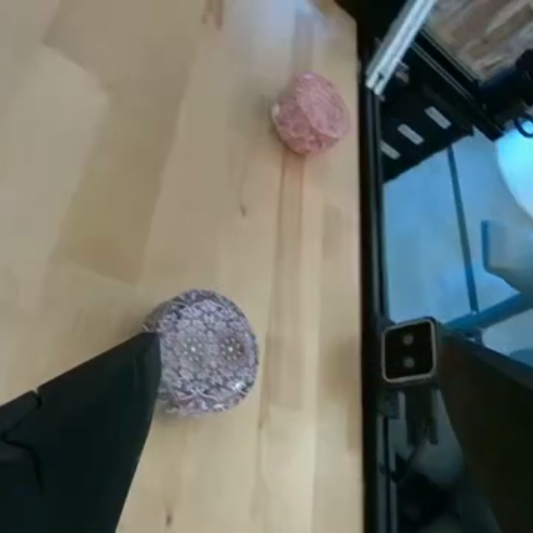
### Width across the pink puck at (x=308, y=113), please. Roughly is fine.
Approx. 6 cm

### I want to know how far the pink puck at (x=308, y=113) is from the camera. Roughly is fine.
Approx. 38 cm

### Give the depth of the purple-speckled puck at (x=206, y=348) relative to the camera. Roughly is fine.
Approx. 24 cm

